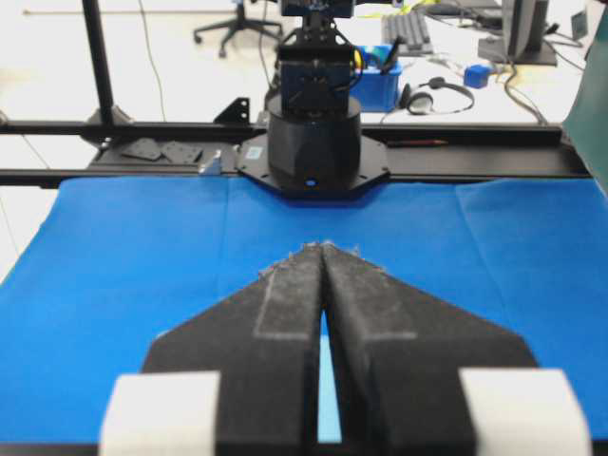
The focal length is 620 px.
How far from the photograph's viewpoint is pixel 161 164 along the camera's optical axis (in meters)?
0.806

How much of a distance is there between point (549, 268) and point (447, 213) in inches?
5.19

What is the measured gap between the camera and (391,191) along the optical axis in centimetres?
74.1

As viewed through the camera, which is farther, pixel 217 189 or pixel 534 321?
pixel 217 189

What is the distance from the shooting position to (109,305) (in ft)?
1.891

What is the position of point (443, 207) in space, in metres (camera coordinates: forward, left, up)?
(0.710, -0.164, 0.034)

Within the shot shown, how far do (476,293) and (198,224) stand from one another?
0.307 metres

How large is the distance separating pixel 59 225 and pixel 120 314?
0.622ft

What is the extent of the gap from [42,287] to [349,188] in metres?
0.338

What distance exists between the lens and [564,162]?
0.793m

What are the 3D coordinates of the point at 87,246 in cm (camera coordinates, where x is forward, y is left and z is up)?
(66.0, 22.7, -1.0)

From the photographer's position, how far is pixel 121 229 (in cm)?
68.4

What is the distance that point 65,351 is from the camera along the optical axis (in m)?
0.528

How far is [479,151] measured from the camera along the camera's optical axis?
2.706 ft

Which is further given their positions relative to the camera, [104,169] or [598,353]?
[104,169]

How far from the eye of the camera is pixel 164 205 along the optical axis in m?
0.724

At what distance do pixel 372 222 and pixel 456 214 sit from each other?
0.321 ft

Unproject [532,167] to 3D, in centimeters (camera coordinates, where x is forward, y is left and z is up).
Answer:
(78.3, -29.5, 8.8)

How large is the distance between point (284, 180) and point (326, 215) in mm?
64

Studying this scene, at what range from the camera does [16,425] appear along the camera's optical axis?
461 millimetres
